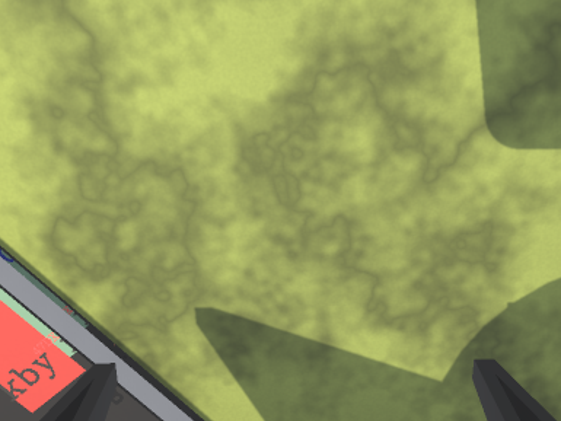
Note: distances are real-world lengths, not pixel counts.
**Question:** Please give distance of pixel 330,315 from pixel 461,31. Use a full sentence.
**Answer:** distance from pixel 330,315 to pixel 461,31 is roughly 7.2 cm

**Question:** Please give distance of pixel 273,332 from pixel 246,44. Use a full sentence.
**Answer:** distance from pixel 273,332 to pixel 246,44 is roughly 7.0 cm

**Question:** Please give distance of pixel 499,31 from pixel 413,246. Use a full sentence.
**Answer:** distance from pixel 499,31 to pixel 413,246 is roughly 5.1 cm

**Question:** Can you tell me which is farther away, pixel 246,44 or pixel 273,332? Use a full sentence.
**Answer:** As for pixel 246,44 and pixel 273,332, the farther away is pixel 273,332.

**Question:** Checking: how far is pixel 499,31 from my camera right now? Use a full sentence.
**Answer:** From the lens, pixel 499,31 is about 13.5 cm away.

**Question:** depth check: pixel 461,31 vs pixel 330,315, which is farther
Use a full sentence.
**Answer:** Of pixel 461,31 and pixel 330,315, the more distant from the viewpoint is pixel 330,315.

